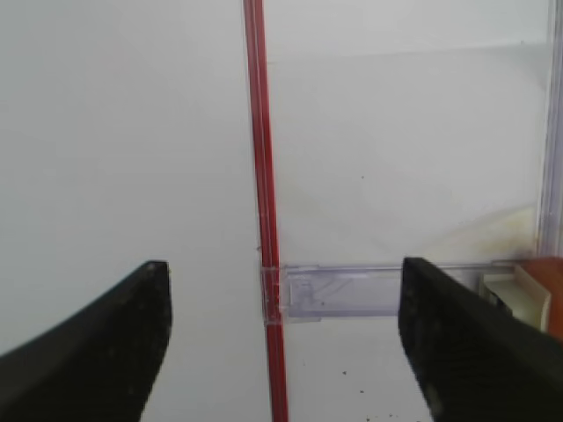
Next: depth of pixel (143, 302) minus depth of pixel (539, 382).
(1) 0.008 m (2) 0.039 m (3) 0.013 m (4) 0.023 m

2

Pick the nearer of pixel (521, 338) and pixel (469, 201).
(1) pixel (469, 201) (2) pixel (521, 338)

2

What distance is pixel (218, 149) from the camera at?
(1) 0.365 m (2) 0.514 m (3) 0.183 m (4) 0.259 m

4

